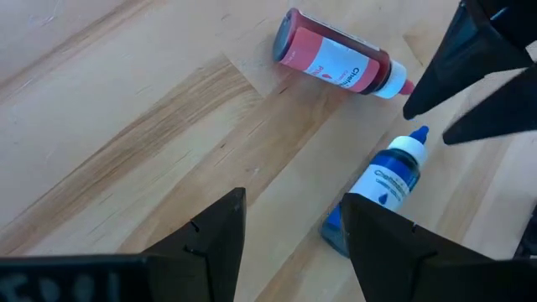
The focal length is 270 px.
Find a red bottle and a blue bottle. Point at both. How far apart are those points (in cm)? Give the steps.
Red bottle: at (337, 64), depth ~ 17.7 cm
Blue bottle: at (388, 179), depth ~ 17.8 cm
Difference across the image ~ 8.3 cm
Depth difference = 17.8 - 17.7 = 0.1 cm
Straight-line distance = sqrt(difference across the image**2 + depth difference**2) = sqrt(8.3**2 + 0.1**2) = 8.3 cm
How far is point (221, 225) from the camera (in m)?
0.07
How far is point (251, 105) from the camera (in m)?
0.18
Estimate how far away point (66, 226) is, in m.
0.14
